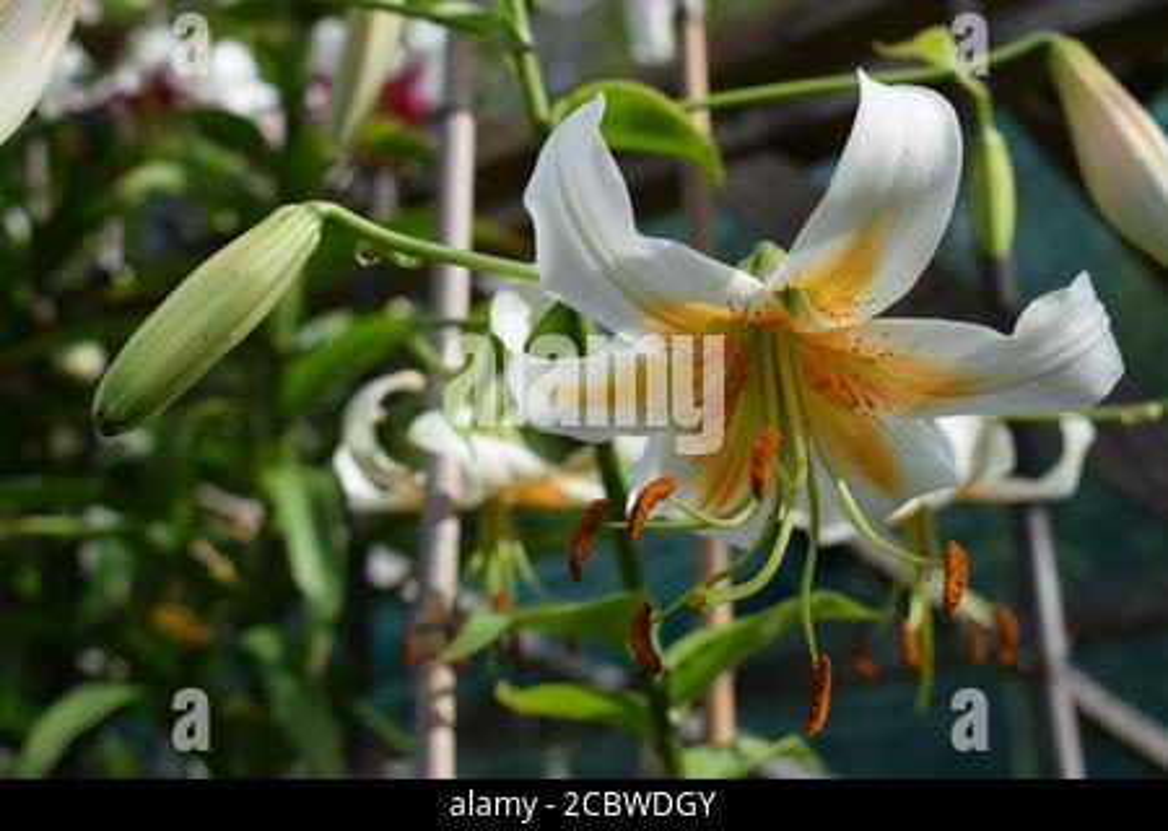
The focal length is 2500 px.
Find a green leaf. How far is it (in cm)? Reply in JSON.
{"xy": [743, 642], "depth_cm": 74.3}
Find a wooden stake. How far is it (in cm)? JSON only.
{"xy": [439, 468], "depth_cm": 83.9}
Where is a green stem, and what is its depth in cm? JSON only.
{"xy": [855, 79], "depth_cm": 68.3}
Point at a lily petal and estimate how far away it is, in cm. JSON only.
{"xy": [972, 362], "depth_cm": 63.4}
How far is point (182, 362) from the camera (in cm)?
59.8
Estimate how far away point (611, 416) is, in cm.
62.7
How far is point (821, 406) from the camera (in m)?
0.68
